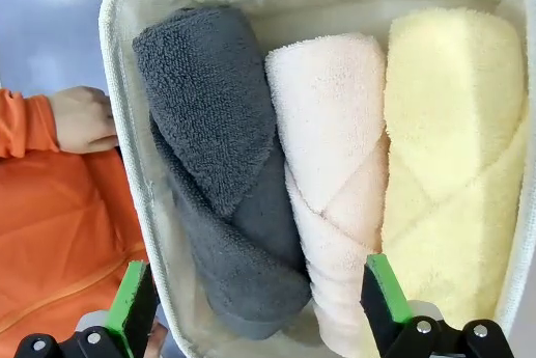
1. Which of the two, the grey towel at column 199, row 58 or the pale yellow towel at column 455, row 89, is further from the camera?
The grey towel.
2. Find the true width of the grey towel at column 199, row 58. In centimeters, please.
6.9 cm.
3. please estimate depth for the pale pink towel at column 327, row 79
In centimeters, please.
19.2 cm.
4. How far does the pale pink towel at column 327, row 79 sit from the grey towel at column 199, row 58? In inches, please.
2.7 in.
